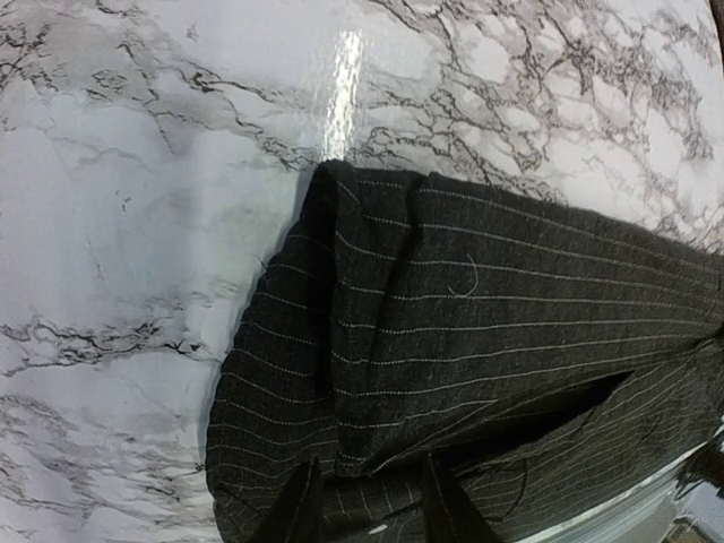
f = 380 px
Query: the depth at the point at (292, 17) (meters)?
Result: About 0.117 meters.
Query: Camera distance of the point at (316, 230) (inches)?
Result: About 5.1 inches.
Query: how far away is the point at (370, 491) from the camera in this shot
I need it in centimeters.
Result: About 17.1 centimeters.
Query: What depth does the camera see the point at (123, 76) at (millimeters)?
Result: About 104 millimeters.
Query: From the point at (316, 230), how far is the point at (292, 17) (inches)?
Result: About 3.2 inches.
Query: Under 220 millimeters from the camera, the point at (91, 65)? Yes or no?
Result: Yes.
